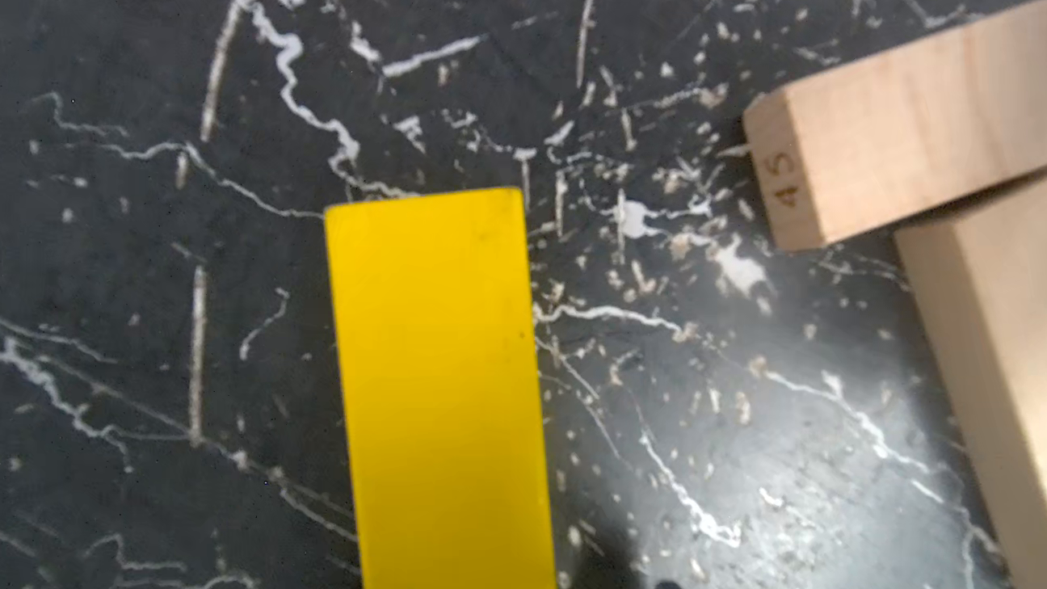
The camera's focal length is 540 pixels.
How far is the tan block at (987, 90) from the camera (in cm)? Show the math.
Physical size: about 2.4 cm
Edges: (965, 25), (1016, 177)
Apparent size = sqrt((1016 - 965)^2 + (177 - 25)^2) = 160 px
Depth = focal length * physical size / apparent size = 540 * 2.4 / 160 = 8.1 cm
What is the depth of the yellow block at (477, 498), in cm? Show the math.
Physical size: about 2.7 cm
Edges: (355, 511), (548, 492)
Apparent size = sqrt((548 - 355)^2 + (511 - 492)^2) = 194 px
Depth = focal length * physical size / apparent size = 540 * 2.7 / 194 = 7.5 cm
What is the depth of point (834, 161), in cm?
8.5
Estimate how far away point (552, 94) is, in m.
0.095
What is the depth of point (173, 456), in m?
0.093
